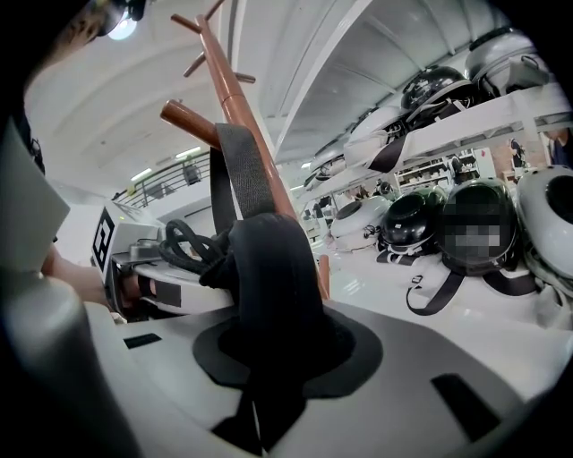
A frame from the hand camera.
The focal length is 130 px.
Q: distance from camera to pixel (267, 106) (feet)? Answer in a sentence.
A: The distance from the camera to pixel (267, 106) is 5.2 feet.
Q: What's the distance from my viewpoint to pixel (369, 304) (feet)? Answer in a sentence.
A: The distance between the lens and pixel (369, 304) is 1.3 feet.
Q: Find the depth of pixel (358, 160). Measure in feet. Answer in a sentence.
A: Pixel (358, 160) appears at a camera distance of 1.1 feet.
Q: From pixel (185, 199), how far is pixel (191, 150) (feet)? Tell me briefly.
A: Straight-line distance, pixel (185, 199) to pixel (191, 150): 7.6 feet.
Q: How far does pixel (185, 199) lie from the point of view of this shot (feet)? Answer in a sentence.
A: From the lens, pixel (185, 199) is about 11.2 feet away.
Q: I'm wondering how far pixel (198, 173) is from pixel (358, 160). Measure in feet. Answer in a sentence.
A: The estimated distance from pixel (198, 173) to pixel (358, 160) is 15.7 feet.
